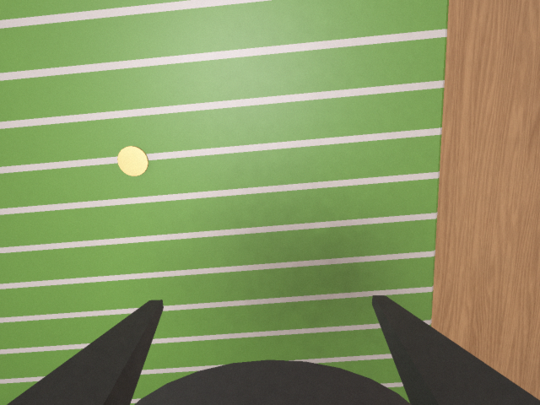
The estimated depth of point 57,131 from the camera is 24 centimeters.
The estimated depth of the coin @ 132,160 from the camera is 24 centimeters.
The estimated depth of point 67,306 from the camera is 28 centimeters.
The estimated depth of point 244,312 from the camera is 28 centimeters.
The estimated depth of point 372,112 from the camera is 24 centimeters.
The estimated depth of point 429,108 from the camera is 23 centimeters.
